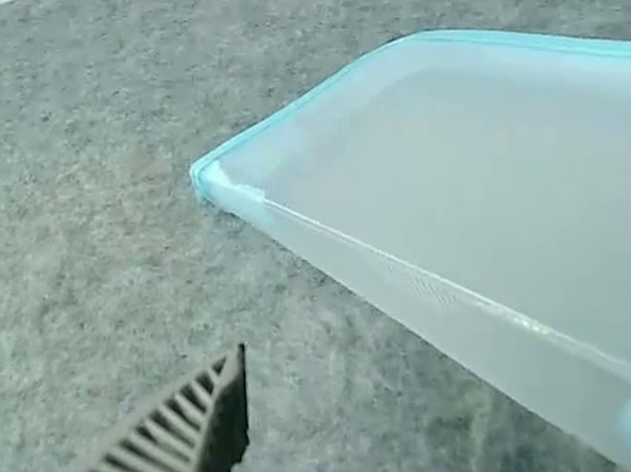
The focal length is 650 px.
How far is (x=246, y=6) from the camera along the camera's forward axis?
357 mm

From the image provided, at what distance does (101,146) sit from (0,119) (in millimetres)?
72

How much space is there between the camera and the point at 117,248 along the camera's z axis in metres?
0.28

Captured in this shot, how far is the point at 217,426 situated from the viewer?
0.10m

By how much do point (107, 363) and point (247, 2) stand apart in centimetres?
21.3

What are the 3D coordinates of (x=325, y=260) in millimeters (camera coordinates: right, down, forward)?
(4, 9, 243)

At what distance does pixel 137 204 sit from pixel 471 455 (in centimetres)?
17.7

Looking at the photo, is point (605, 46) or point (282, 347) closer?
point (282, 347)

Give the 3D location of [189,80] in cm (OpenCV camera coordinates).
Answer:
(-6.4, -7.9, 33.2)

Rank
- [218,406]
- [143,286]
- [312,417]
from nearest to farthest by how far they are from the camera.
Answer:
[218,406], [312,417], [143,286]

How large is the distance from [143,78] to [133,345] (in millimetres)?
155

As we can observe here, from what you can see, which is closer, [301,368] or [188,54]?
[301,368]

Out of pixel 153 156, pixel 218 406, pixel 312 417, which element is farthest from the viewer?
pixel 153 156

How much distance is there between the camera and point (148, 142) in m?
0.31

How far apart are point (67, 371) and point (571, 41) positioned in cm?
24.8

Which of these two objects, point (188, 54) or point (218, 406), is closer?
point (218, 406)

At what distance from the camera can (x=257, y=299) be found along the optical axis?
0.25 m

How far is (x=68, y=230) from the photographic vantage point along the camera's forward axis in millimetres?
290

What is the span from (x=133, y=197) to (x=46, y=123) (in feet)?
0.27

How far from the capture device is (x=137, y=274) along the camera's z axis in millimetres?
267

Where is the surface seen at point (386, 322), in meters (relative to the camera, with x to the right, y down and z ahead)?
(0.025, 0.030, 0.227)

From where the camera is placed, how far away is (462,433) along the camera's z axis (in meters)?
0.20

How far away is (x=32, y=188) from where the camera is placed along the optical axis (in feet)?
1.02
